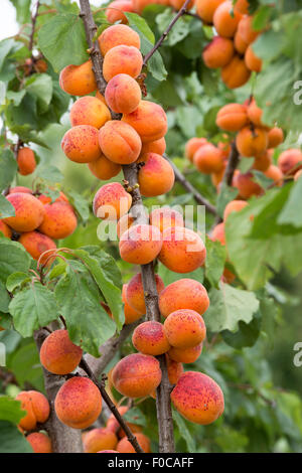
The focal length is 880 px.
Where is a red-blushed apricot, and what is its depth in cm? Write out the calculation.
Location: (198, 398)
Endpoints: (179, 378), (217, 418)
Size in the image = sqrt((217 - 179)^2 + (418 - 378)^2) = 55 px
Actual size ≈ 4.8 cm
Distance from the camera = focal length * actual size / size in the image = 880 * 4.8 / 55 = 76.8 cm
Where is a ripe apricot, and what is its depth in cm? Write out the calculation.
Location: (78, 403)
Endpoints: (74, 428), (82, 377)
Size in the image = sqrt((82 - 74)^2 + (428 - 377)^2) = 52 px
Actual size ≈ 4.6 cm
Distance from the camera = focal length * actual size / size in the image = 880 * 4.6 / 52 = 77.8 cm
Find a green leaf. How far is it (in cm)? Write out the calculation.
Location: (63, 41)
Endpoints: (60, 15), (65, 65)
Size in the image = sqrt((65 - 60)^2 + (65 - 15)^2) = 50 px
Actual size ≈ 5.2 cm
Distance from the camera = focal length * actual size / size in the image = 880 * 5.2 / 50 = 91.5 cm
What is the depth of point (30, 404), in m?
0.977
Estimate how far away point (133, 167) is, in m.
0.847
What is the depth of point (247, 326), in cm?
110.8
